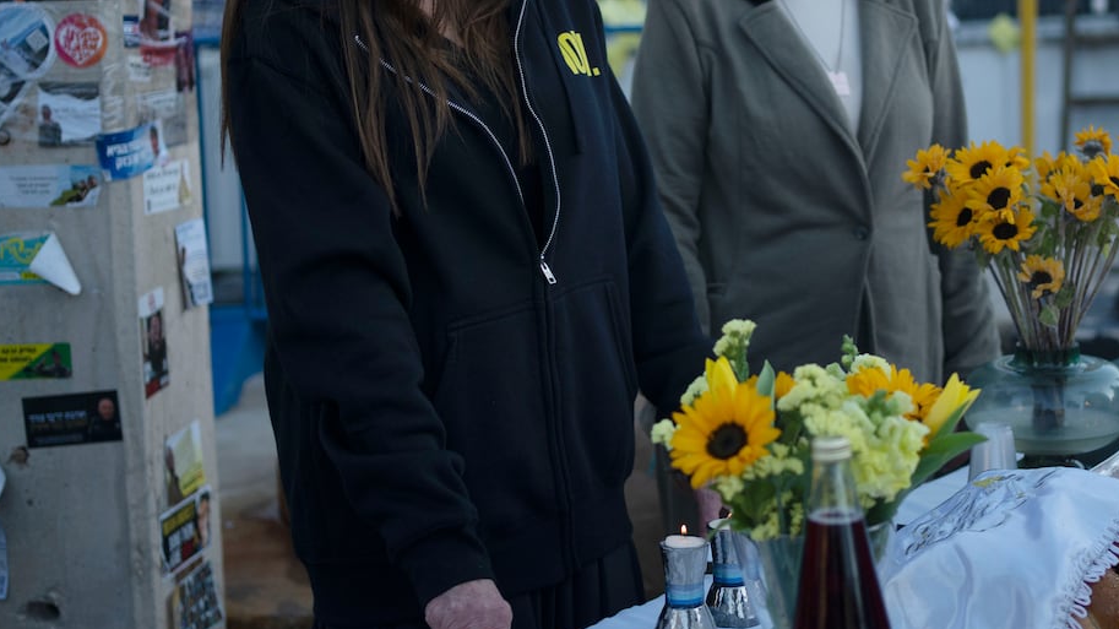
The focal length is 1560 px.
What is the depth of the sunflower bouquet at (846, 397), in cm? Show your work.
Opposite edges: (653, 437), (980, 437)
Actual span ≈ 28.4 cm
Apparent span = 980 − 653 = 327 px
Depth = focal length × actual span ÷ apparent span = 1560 × 28.4 ÷ 327 = 135.5 cm
